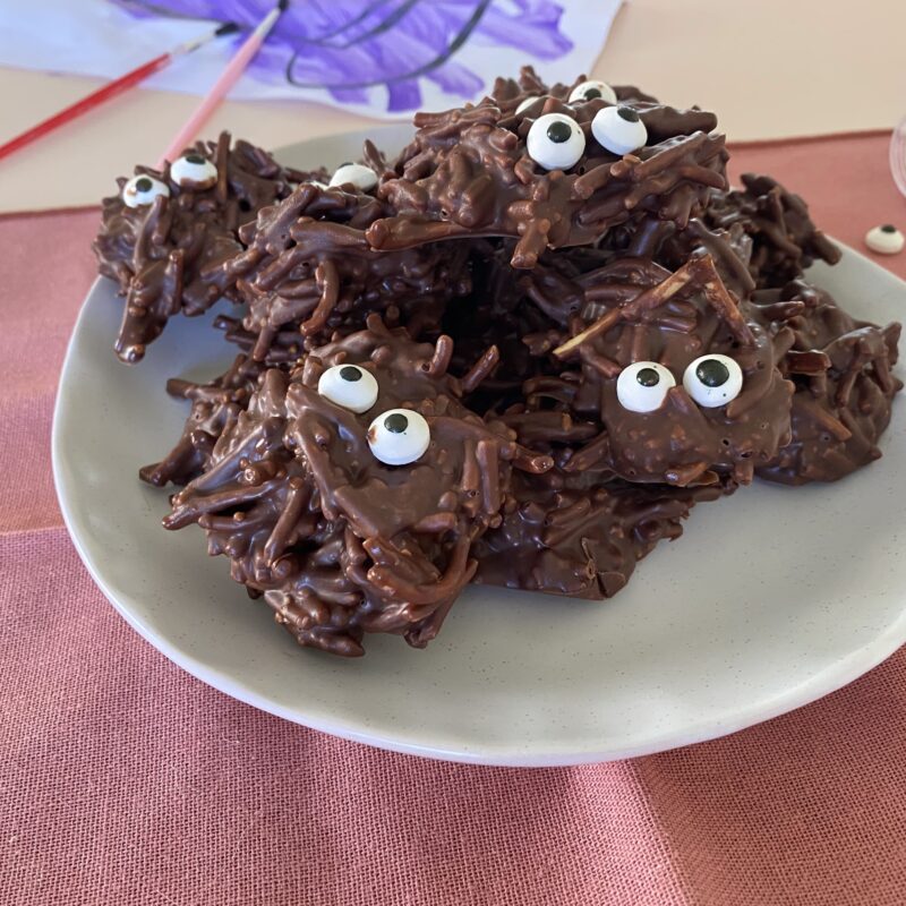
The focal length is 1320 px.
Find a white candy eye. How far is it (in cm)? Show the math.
Position in the image: (399, 436)
Endpoints: (368, 444), (429, 428)
Apparent span = sqrt((429 - 368)^2 + (444 - 428)^2) = 63 px
Real span: about 1.4 cm
Distance from the camera = focal length * real span / apparent span = 1320 * 1.4 / 63 = 29.3 cm
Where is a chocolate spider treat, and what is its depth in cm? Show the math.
Position in the image: (358, 490)
Endpoints: (249, 586), (494, 358)
Apparent span = sqrt((494 - 249)^2 + (586 - 358)^2) = 335 px
Real span: about 7.5 cm
Distance from the camera = focal length * real span / apparent span = 1320 * 7.5 / 335 = 29.6 cm
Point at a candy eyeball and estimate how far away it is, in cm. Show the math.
Position in the image: (555, 142)
Endpoints: (529, 129), (581, 155)
Apparent span = sqrt((581 - 529)^2 + (155 - 129)^2) = 58 px
Real span: about 1.4 cm
Distance from the camera = focal length * real span / apparent span = 1320 * 1.4 / 58 = 31.9 cm
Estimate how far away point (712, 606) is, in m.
0.33
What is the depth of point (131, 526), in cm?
33.5
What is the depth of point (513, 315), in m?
0.35
